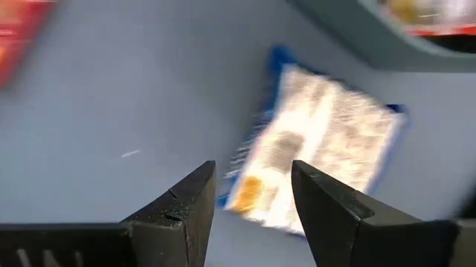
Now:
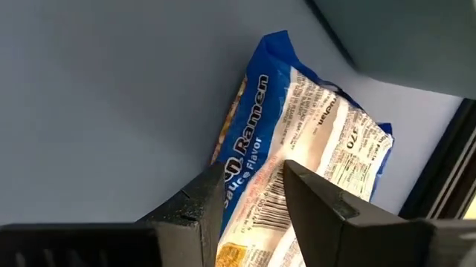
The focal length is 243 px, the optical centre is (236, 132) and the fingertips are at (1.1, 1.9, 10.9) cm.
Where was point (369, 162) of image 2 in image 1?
[375, 136]
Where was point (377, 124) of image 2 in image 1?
[386, 105]
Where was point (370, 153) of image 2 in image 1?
[376, 129]
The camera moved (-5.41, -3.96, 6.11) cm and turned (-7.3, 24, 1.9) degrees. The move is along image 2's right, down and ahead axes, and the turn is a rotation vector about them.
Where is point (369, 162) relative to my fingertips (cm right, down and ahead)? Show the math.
Same point in image 1: (375, 136)
Lens distortion: small
Without the rotation = (375, 136) rotated by (7.3, -24, -1.9) degrees = (260, 103)
Disparity in x = 260 - 369 = -109 px
Pixels from centre = 260 - 236 = 24 px
Depth = (focal length × move right - pixels from centre × move ahead) / disparity = (243 × (-5.41) - 24 × 6.11) / (-109) = (-1314.63 - 146.64) / (-109) = -1461.27 / (-109) = 13.4 cm
Right of the camera = (x - centre x) × depth / focal length = (369 - 236) × 13.4 / 243 = 7.3 cm
Down from the camera = (y - centre y) × depth / focal length = (162 - 132) × 13.4 / 243 = 1.7 cm
Offset = (right, down, depth) - fingertips = (7.3, 1.7, 13.4) - (1.1, 1.9, 10.9) = (6.2, -0.2, 2.5) cm
Would the fingertips close on that exact spot? no
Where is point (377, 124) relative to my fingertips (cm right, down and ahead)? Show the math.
Same point in image 1: (386, 105)
Lens distortion: small
Without the rotation = (386, 105) rotated by (7.3, -24, -1.9) degrees = (269, 76)
Disparity in x = 269 - 377 = -108 px
Pixels from centre = 269 - 236 = 33 px
Depth = (focal length × move right - pixels from centre × move ahead) / disparity = (243 × (-5.41) - 33 × 6.11) / (-108) = (-1314.63 - 201.63) / (-108) = -1516.26 / (-108) = 14.0 cm
Right of the camera = (x - centre x) × depth / focal length = (377 - 236) × 14.0 / 243 = 8.1 cm
Down from the camera = (y - centre y) × depth / focal length = (124 - 132) × 14.0 / 243 = -0.5 cm
Offset = (right, down, depth) - fingertips = (8.1, -0.5, 14.0) - (1.1, 1.9, 10.9) = (7.0, -2.4, 3.1) cm
Would the fingertips close on that exact spot? no
